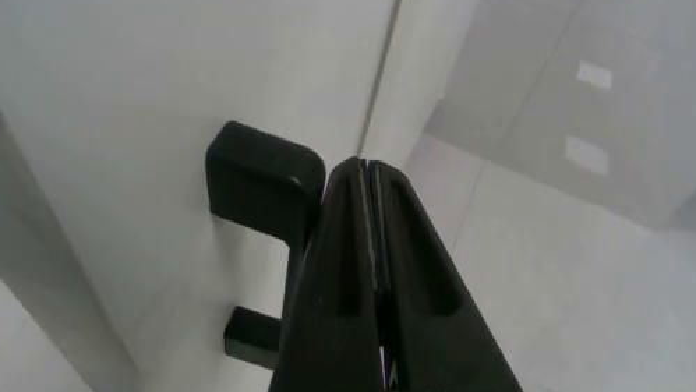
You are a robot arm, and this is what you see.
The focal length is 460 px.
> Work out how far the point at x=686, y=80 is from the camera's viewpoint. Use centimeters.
Somewhere near 89.2cm.
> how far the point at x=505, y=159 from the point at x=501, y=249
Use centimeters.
About 25.2cm apart.
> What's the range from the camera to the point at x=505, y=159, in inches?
46.2in.
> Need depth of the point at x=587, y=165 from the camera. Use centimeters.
109.1cm or so.
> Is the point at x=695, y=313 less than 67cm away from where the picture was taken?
No
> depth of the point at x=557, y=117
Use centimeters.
Somewhere near 105.0cm.
